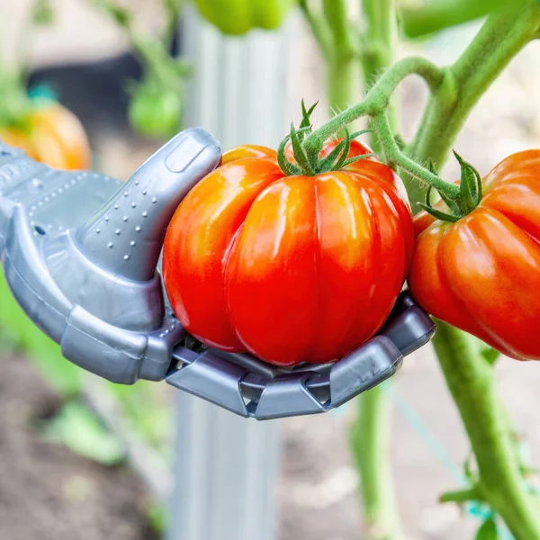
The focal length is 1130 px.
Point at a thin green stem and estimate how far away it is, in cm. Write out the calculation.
Location: (377, 98)
Opposite edges: (303, 145), (431, 62)
Size in the image = sqrt((431 - 303)**2 + (145 - 62)**2) = 153 px
Physical size ~ 5.1 cm
Distance = focal length * physical size / size in the image = 1130 * 5.1 / 153 = 37.7 cm
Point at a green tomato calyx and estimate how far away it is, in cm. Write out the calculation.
Location: (313, 157)
Opposite edges: (277, 149), (373, 154)
Size in the image = sqrt((373 - 277)**2 + (154 - 149)**2) = 96 px
Physical size ~ 3.3 cm
Distance = focal length * physical size / size in the image = 1130 * 3.3 / 96 = 38.8 cm
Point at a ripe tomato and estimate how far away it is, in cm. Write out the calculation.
Location: (287, 256)
Opposite edges: (165, 274), (411, 240)
Size in the image = sqrt((411 - 165)**2 + (274 - 240)**2) = 248 px
Physical size ~ 8.3 cm
Distance = focal length * physical size / size in the image = 1130 * 8.3 / 248 = 37.8 cm
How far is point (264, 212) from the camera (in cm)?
37.2
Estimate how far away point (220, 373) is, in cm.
39.7
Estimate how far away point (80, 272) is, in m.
0.416
